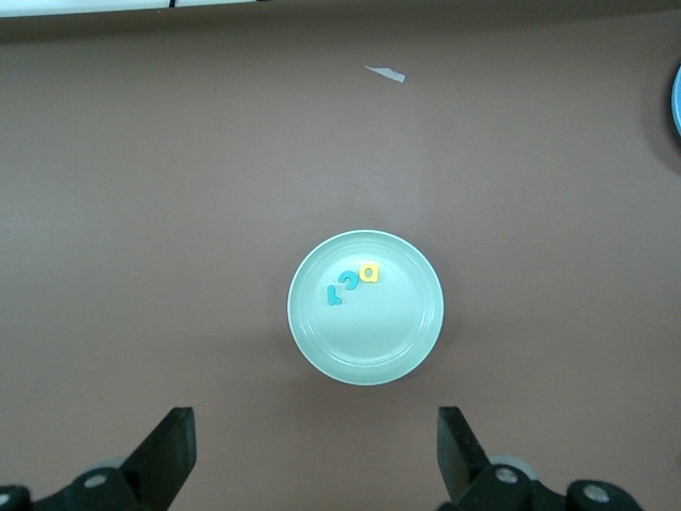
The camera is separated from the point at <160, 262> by 556 mm.
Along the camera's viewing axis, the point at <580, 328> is 540 mm out.
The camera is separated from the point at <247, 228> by 552 mm.
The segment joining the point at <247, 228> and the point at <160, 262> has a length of 128 mm.
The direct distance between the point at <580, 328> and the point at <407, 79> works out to 401 mm.
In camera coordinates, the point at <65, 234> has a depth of 559 mm.
